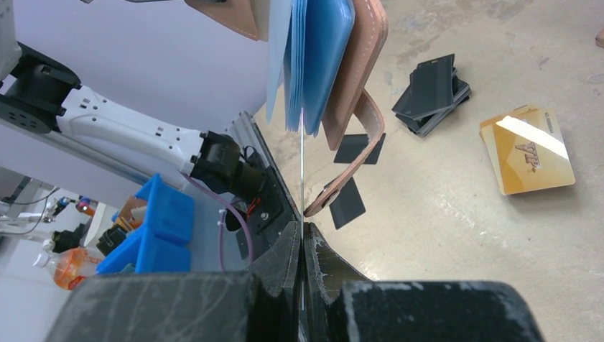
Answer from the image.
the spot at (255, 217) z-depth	23 in
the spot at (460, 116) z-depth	16 in
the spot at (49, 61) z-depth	17 in
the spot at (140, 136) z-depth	19 in
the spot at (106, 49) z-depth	26 in
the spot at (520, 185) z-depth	11 in
